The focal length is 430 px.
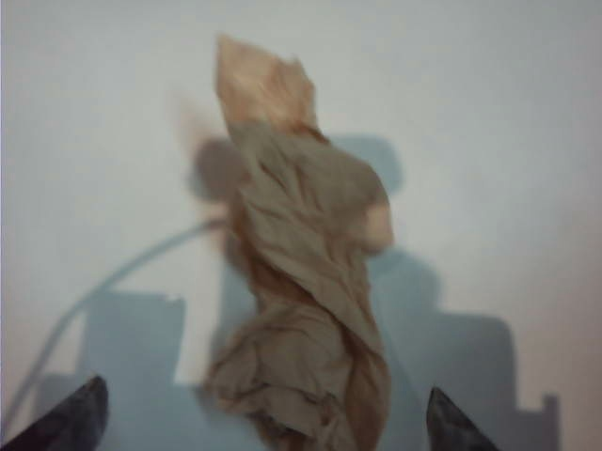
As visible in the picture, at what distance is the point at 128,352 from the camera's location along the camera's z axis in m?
0.162

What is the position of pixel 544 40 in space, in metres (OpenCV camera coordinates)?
(0.102, -0.079, 0.184)

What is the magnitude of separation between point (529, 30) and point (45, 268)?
0.227 m

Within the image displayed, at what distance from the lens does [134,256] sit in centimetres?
17.2

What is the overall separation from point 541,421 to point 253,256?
115mm

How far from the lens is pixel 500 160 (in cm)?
17.2

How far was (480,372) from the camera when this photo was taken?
15.2 cm

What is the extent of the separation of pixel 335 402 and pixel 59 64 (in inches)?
7.57

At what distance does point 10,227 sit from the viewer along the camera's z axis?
18.0cm

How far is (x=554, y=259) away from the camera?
0.525 ft

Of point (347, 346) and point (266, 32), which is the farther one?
point (266, 32)

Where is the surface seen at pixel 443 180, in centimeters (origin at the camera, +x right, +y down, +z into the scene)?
(5.5, -1.7, 17.1)

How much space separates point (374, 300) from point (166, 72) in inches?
5.36

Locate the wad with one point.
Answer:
[301,281]

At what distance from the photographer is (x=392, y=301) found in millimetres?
160

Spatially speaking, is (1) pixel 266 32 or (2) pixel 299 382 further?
(1) pixel 266 32

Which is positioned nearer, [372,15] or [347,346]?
[347,346]

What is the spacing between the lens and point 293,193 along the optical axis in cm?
14.1
